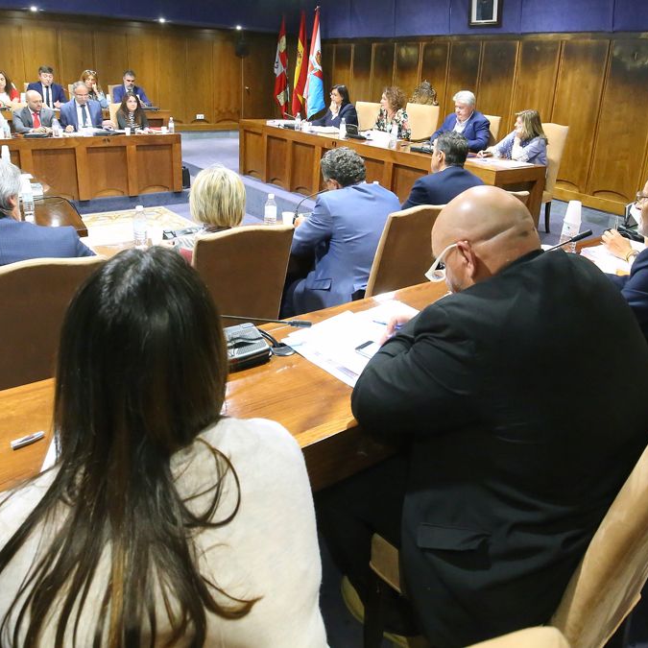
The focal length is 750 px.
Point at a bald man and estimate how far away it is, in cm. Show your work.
Location: (493, 429)
Endpoints: (442, 643), (525, 207)
Apparent size = sqrt((525 - 442)^2 + (643 - 207)^2) = 444 px
Real size ≈ 80.1 cm
Distance from the camera = focal length * real size / apparent size = 750 * 80.1 / 444 = 135.3 cm
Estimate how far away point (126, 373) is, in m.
0.917
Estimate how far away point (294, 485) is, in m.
1.001
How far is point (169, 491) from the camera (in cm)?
91.4
